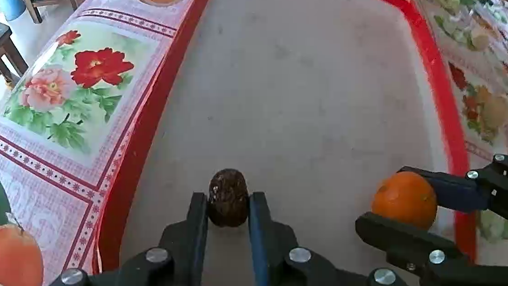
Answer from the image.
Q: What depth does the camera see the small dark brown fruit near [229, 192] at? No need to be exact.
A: 12cm
